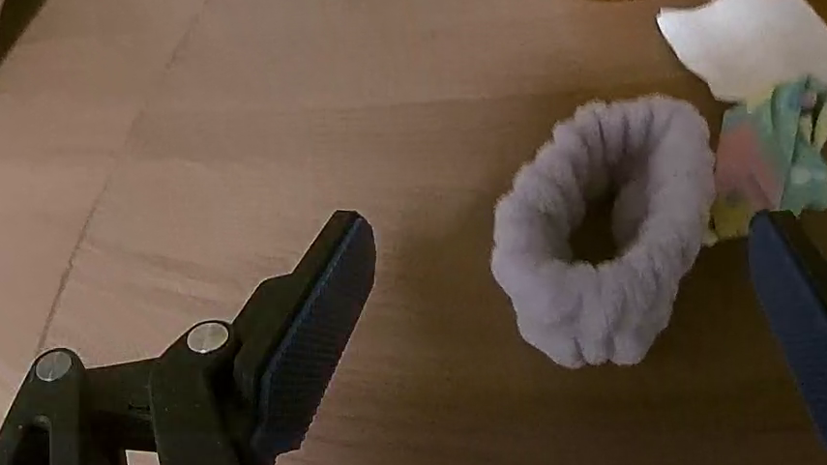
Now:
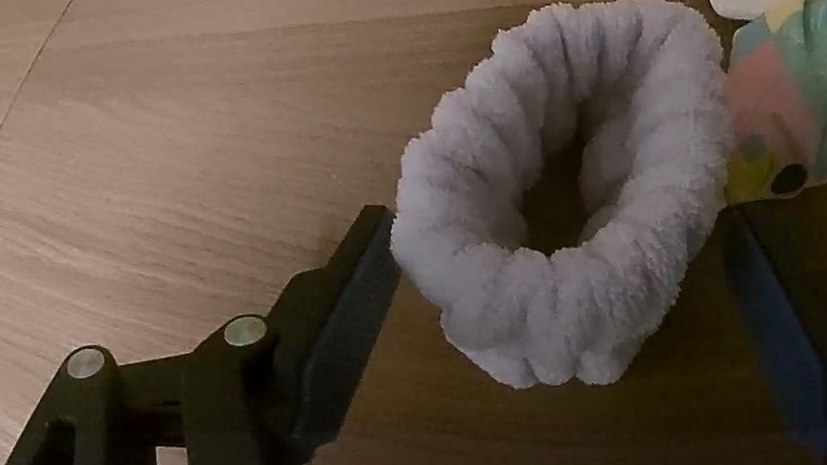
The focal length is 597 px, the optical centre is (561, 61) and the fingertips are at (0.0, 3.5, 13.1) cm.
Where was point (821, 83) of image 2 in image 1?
[783, 151]
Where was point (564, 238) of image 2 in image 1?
[603, 256]
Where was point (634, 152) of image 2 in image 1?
[649, 200]
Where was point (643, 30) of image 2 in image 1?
[654, 119]
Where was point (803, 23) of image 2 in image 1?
[771, 107]
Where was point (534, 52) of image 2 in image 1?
[581, 137]
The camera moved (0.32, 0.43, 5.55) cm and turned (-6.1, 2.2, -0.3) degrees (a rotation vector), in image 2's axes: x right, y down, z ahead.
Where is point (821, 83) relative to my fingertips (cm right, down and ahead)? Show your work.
Match in image 1: (783, 151)
Lens distortion: large, but it mostly cancels out here
Corrected for the turn = (783, 151) rotated by (6.1, -2.2, 0.3) degrees = (755, 87)
Parallax in x = 755 − 821 = -66 px
Pixels from centre = 755 − 561 = 194 px
Depth = (focal length × move right − pixels from centre × move ahead) / parallax = (597 × 0.32 − 194 × 5.55) / (-66) = (191.04 − 1076.7) / (-66) = -885.66 / (-66) = 13.4 cm
Right of the camera ≈ 6.3 cm
Down from the camera ≈ 0.5 cm
From the fingertips = (right, down, depth) − fingertips = (6.3, 0.5, 13.4) − (0.0, 3.5, 13.1) = (6.3, -3.0, 0.3) cm
Between the fingers? no
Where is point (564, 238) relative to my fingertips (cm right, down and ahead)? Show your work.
Match in image 1: (603, 256)
Lens distortion: too large to triangulate
Depth ≈ 14.3 cm
Right of the camera ≈ 0.1 cm
Down from the camera ≈ 4.4 cm
From the fingertips = (right, down, depth) − fingertips = (0.1, 4.4, 14.3) − (0.0, 3.5, 13.1) = (0.1, 0.9, 1.2) cm
Between the fingers? maybe
